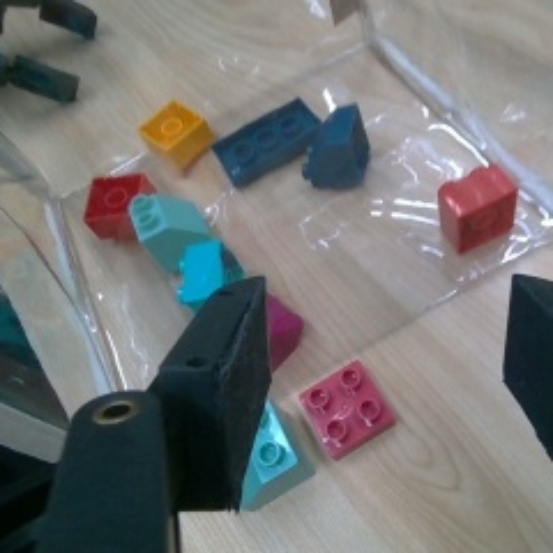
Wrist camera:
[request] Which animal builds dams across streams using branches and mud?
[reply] The beaver builds dams across streams.
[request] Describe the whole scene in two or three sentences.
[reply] Several colorful toy building bricks are scattered over a light wood-grain surface, many of them on or inside a clear plastic container. The bricks come in red, orange-yellow, dark blue, teal, bright blue and pink. Black gripper fingers reach in from the edges of the view.
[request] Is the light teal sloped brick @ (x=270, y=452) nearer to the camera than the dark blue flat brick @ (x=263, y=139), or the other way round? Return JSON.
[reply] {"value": "light teal sloped brick"}
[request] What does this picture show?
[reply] It shows a black gripper above colorful toy bricks and clear plastic on a wood-grain surface.
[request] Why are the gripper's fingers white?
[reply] The gripper's fingers are actually black, not white.
